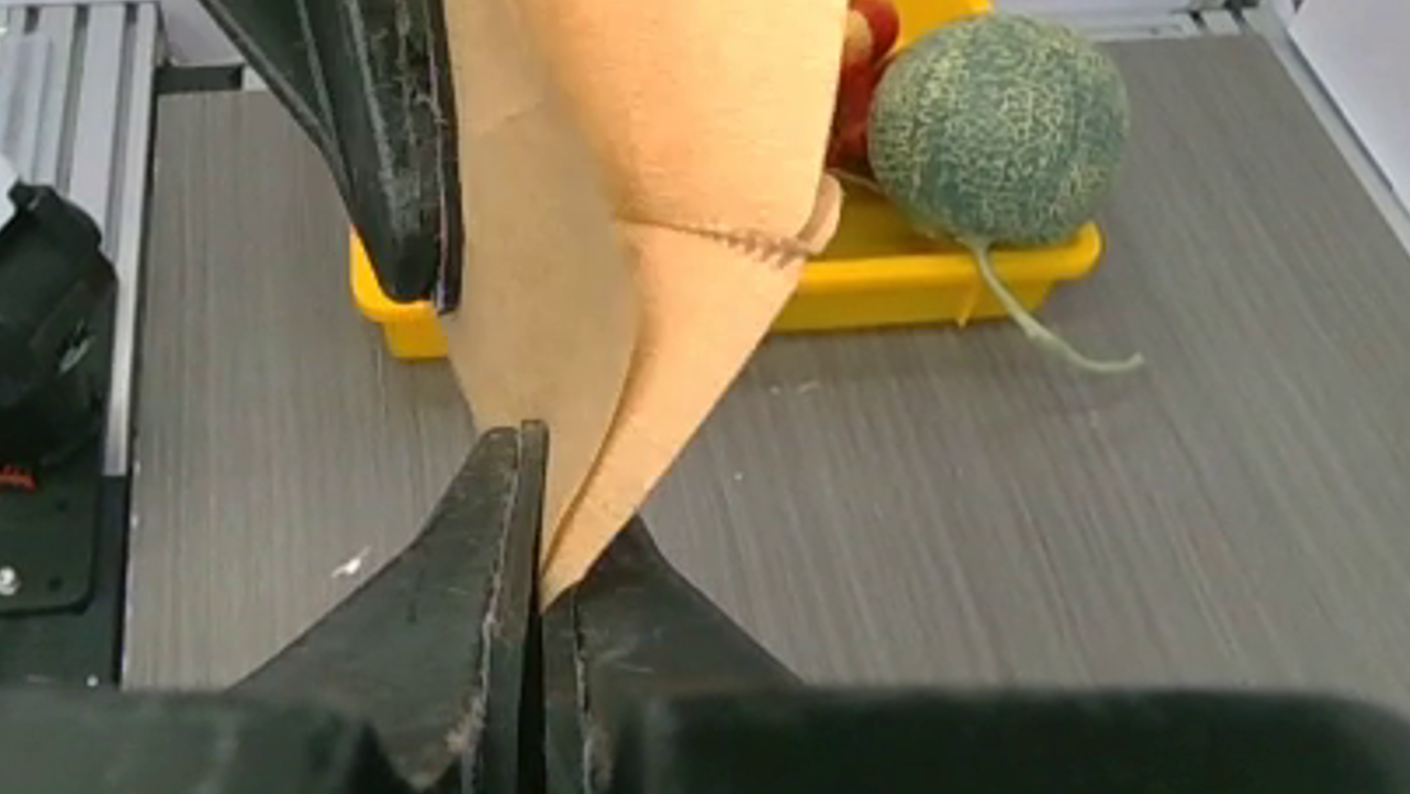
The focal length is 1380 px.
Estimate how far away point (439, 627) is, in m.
0.091
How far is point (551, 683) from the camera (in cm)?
8.5
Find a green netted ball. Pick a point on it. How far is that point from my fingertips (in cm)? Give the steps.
Where the fingertips would meet: pixel (539, 472), depth ≈ 14.9 cm
Green netted ball: pixel (998, 117), depth ≈ 61.4 cm
Forward = object depth − fingertip depth = 61.4 − 14.9 = 46.5 cm
Right of the fingertips ≈ 19.7 cm
Down from the fingertips ≈ -10.3 cm
Distance = √(forward² + right² + down²) = √(46.5² + 19.7² + (-10.3)²) = 51.5 cm
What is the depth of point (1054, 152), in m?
0.614
